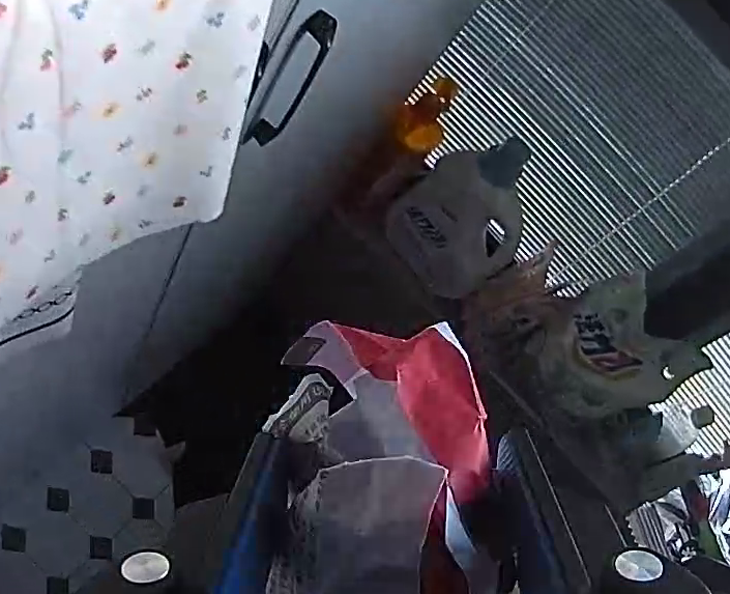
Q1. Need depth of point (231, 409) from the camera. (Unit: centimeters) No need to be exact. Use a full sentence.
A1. Relative to the camera, point (231, 409) sits at a depth of 108 centimeters.

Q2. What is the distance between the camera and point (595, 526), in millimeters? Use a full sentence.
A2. Along the camera's viewing axis, point (595, 526) is 87 millimeters out.

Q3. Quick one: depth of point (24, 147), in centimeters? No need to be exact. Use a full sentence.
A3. The z-distance from the camera to point (24, 147) is 19 centimeters.

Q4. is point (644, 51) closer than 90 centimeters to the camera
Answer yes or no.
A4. yes

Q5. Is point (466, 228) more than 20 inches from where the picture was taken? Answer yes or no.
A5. yes

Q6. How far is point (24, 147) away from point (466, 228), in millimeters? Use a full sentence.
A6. The distance separating point (24, 147) and point (466, 228) is roughly 681 millimeters.

